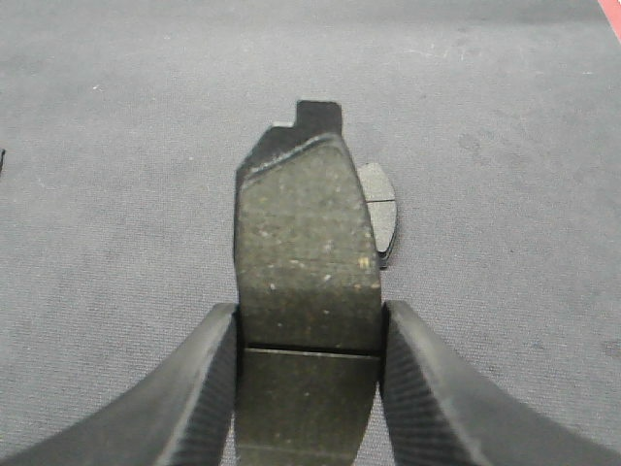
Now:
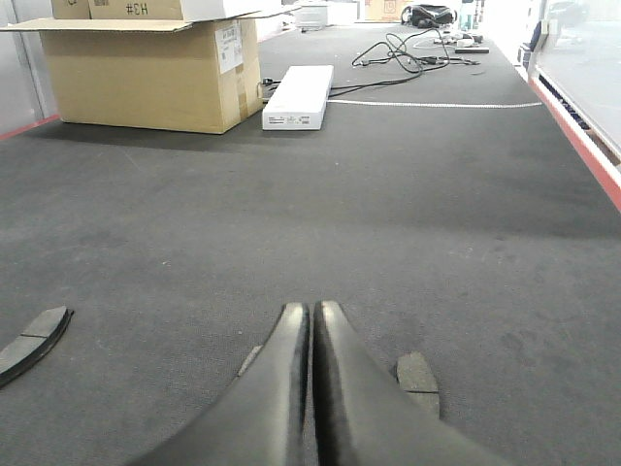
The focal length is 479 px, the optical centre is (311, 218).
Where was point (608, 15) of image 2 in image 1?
out of view
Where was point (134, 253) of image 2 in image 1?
[58, 79]
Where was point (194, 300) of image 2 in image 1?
[136, 127]
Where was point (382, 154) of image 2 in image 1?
out of view
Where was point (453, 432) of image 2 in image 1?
on the gripper
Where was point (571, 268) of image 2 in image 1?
[535, 58]
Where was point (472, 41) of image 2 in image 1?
out of view
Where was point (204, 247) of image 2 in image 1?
[137, 65]
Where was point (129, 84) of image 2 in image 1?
out of view
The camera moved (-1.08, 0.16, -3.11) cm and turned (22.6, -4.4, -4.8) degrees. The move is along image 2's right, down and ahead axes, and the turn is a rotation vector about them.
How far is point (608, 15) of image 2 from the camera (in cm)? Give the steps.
In image 1: out of view, so can't triangulate
Estimated depth ~ 100.3 cm
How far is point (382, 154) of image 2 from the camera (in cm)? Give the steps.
In image 1: out of view, so can't triangulate
Estimated depth ~ 99.1 cm
